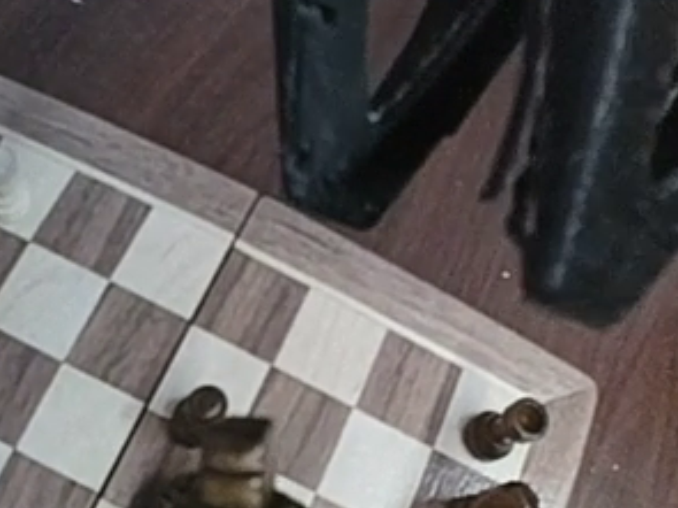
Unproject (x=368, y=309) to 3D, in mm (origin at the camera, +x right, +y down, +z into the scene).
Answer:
(10, 18, 259)

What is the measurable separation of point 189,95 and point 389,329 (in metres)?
0.127

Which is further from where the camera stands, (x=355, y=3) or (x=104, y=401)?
(x=104, y=401)

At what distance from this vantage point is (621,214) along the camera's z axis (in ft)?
0.221

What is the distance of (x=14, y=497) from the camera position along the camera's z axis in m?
0.201

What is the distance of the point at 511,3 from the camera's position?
11.3 cm

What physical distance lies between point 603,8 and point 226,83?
0.876ft

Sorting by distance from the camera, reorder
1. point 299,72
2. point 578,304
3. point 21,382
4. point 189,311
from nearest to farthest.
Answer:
1. point 578,304
2. point 299,72
3. point 21,382
4. point 189,311

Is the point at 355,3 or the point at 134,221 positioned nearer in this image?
the point at 355,3

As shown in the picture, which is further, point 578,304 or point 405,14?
point 405,14

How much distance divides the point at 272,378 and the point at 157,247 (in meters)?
0.057

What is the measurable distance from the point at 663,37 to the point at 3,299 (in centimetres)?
21.2

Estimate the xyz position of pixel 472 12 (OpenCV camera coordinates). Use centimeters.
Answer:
(2.0, -3.6, 11.1)

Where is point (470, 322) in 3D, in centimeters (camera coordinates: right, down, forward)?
(4.6, 2.3, 26.9)

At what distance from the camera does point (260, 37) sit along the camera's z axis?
32.9cm

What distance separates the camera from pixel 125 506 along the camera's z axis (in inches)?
8.24

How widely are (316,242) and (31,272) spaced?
0.095 metres

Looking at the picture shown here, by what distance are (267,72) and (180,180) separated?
8.4 centimetres

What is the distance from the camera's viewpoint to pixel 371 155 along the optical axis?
10.4 centimetres

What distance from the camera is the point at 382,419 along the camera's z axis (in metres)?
0.245

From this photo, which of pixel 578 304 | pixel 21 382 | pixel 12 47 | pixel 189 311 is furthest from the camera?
pixel 12 47

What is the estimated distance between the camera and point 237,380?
0.236 meters

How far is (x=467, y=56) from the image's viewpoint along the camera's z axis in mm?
111
